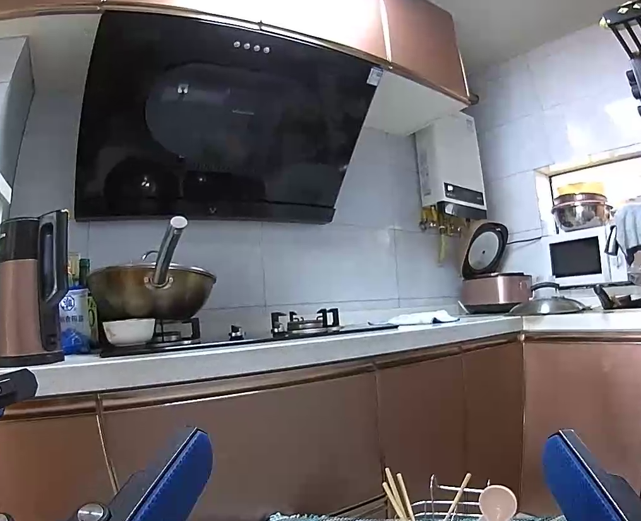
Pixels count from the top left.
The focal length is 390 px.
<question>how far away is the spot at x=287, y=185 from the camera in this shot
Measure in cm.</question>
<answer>129.6</answer>
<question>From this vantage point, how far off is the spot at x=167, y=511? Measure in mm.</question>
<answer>82</answer>
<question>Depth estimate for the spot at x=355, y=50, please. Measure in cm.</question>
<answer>113.8</answer>
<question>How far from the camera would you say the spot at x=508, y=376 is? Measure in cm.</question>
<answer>106.4</answer>
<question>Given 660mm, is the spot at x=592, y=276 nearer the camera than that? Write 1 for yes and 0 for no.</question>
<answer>0</answer>
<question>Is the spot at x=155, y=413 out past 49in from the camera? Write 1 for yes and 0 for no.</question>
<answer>0</answer>
